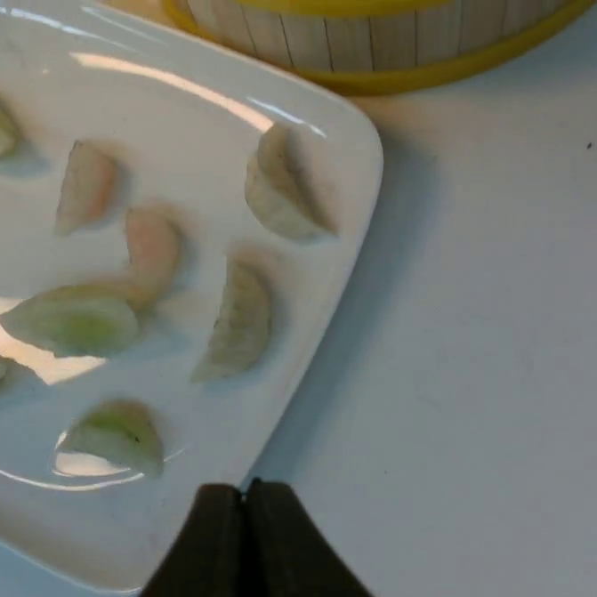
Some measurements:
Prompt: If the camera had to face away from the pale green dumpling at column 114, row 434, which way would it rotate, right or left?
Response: Right.

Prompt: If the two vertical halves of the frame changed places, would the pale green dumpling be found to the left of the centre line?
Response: No.

